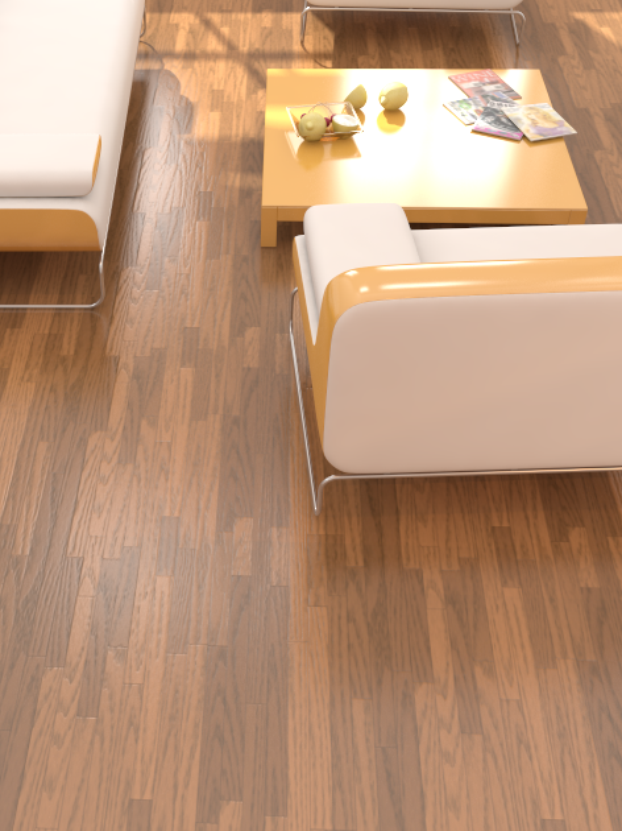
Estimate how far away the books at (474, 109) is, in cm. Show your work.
Endpoints: (443, 104), (502, 104)
Actual size: about 20.7 cm
Size in pixels = 502 - 443 = 59 px
Focal length: about 1170 px
Depth = focal length * actual size / size in pixels = 1170 * 20.7 / 59 = 410.5 cm
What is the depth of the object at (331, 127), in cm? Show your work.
Endpoints: (291, 123), (361, 120)
Actual size: about 23.9 cm
Size in pixels = sqrt((361 - 291)^2 + (123 - 120)^2) = 70 px
Depth = focal length * actual size / size in pixels = 1170 * 23.9 / 70 = 399.5 cm
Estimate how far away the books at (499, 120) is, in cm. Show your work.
Endpoints: (472, 126), (523, 137)
Actual size: about 17.9 cm
Size in pixels = sqrt((523 - 472)^2 + (137 - 126)^2) = 52 px
Depth = focal length * actual size / size in pixels = 1170 * 17.9 / 52 = 402.8 cm
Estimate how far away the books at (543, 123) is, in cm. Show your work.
Endpoints: (501, 108), (576, 132)
Actual size: about 27.0 cm
Size in pixels = sqrt((576 - 501)^2 + (132 - 108)^2) = 79 px
Depth = focal length * actual size / size in pixels = 1170 * 27.0 / 79 = 399.9 cm
